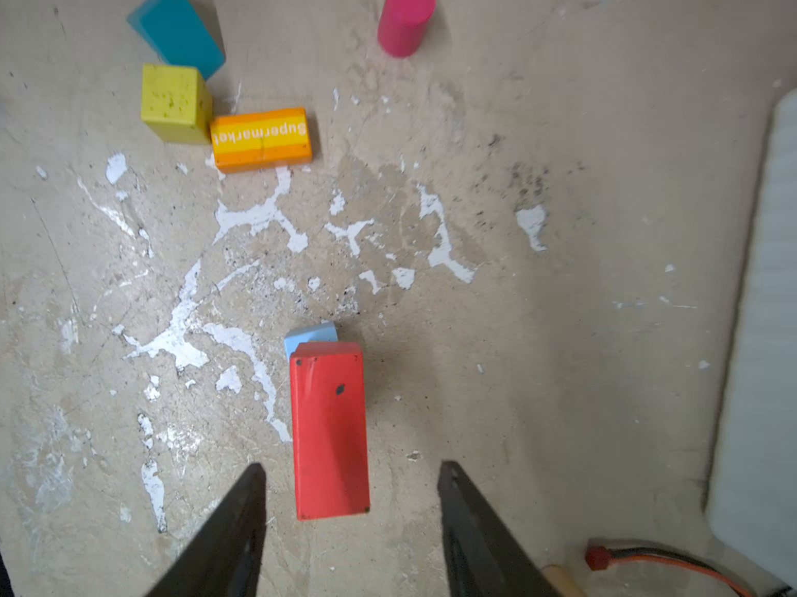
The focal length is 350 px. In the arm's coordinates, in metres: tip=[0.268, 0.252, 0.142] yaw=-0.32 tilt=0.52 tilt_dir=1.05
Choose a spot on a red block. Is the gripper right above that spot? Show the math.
Red block: pixel (326, 364)
Where the gripper would land: (335, 428)
Error right in the picture ≈ -0.004 m
Error up in the picture ≈ 0.024 m
Picture right, in the arm's axes = (cos(yaw), sin(yaw)) = (cos(-0.32), sin(-0.32)) = (0.949, -0.315)
Picture up, in the arm's axes = (-sin(yaw), cos(yaw)) = (0.315, 0.949)
Move = error right × picture right + error up × picture up = -0.004 × (0.949, -0.315) + 0.024 × (0.315, 0.949) = (0.004, 0.024) m
Target = tip + move = (0.268, 0.252) + (0.004, 0.024) = (0.272, 0.276) m
Distance to move = √(0.004² + 0.024²) = 0.024 m
Lined up (within 0.02 m)? 0.024 ≥ 0.02, so no
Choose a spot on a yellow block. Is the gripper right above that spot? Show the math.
Yellow block: pixel (178, 104)
Where the gripper would land: (335, 428)
Error right in the picture ≈ -0.082 m
Error up in the picture ≈ 0.149 m
Picture right, in the arm's axes = (cos(yaw), sin(yaw)) = (cos(-0.32), sin(-0.32)) = (0.949, -0.315)
Picture up, in the arm's axes = (-sin(yaw), cos(yaw)) = (0.315, 0.949)
Move = error right × picture right + error up × picture up = -0.082 × (0.949, -0.315) + 0.149 × (0.315, 0.949) = (-0.031, 0.167) m
Target = tip + move = (0.268, 0.252) + (-0.031, 0.167) = (0.237, 0.419) m
Distance to move = √((-0.031)² + 0.167²) = 0.170 m
Lined up (within 0.02 m)? 0.170 ≥ 0.02, so no
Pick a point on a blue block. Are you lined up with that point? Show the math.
Blue block: pixel (168, 23)
Where the gripper would land: (335, 428)
Error right in the picture ≈ -0.091 m
Error up in the picture ≈ 0.195 m
Picture right, in the arm's axes = (cos(yaw), sin(yaw)) = (cos(-0.32), sin(-0.32)) = (0.949, -0.315)
Picture up, in the arm's axes = (-sin(yaw), cos(yaw)) = (0.315, 0.949)
Move = error right × picture right + error up × picture up = -0.091 × (0.949, -0.315) + 0.195 × (0.315, 0.949) = (-0.025, 0.214) m
Target = tip + move = (0.268, 0.252) + (-0.025, 0.214) = (0.243, 0.466) m
Distance to move = √((-0.025)² + 0.214²) = 0.215 m
Lined up (within 0.02 m)? 0.215 ≥ 0.02, so no
